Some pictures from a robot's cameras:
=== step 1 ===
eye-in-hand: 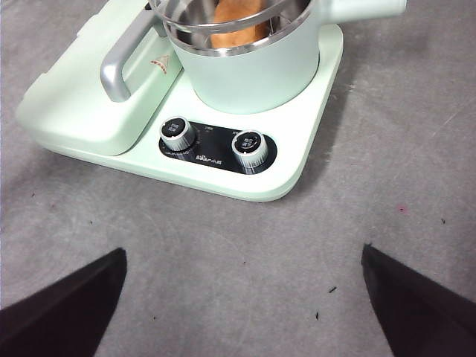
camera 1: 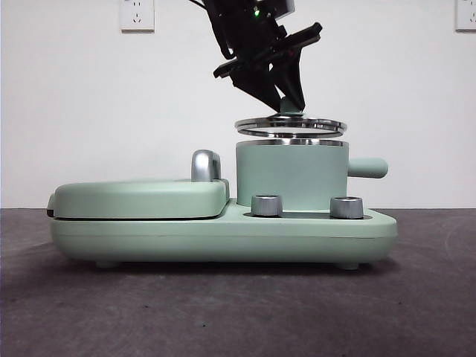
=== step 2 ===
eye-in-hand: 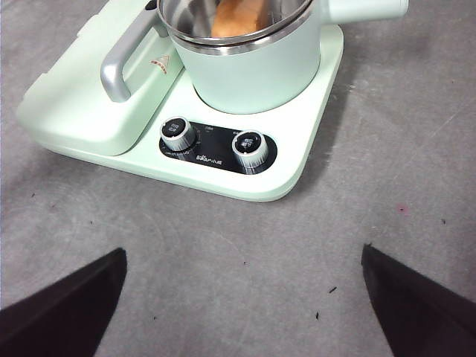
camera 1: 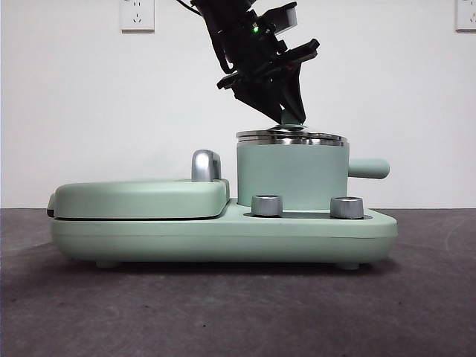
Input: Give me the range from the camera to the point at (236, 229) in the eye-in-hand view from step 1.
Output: about 36.1 centimetres
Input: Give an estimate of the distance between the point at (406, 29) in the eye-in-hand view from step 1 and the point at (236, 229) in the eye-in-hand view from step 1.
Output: about 36.2 centimetres
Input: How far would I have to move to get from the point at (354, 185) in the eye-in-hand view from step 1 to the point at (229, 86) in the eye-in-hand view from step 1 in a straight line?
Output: about 16.8 centimetres
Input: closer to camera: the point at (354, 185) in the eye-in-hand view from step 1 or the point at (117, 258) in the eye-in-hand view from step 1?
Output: the point at (117, 258) in the eye-in-hand view from step 1
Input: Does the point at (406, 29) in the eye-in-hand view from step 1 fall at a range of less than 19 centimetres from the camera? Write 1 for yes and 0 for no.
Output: 0
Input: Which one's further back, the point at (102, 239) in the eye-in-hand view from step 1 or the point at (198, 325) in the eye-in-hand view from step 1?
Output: the point at (102, 239) in the eye-in-hand view from step 1
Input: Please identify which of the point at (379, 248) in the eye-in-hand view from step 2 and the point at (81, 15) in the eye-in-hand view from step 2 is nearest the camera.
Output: the point at (379, 248) in the eye-in-hand view from step 2
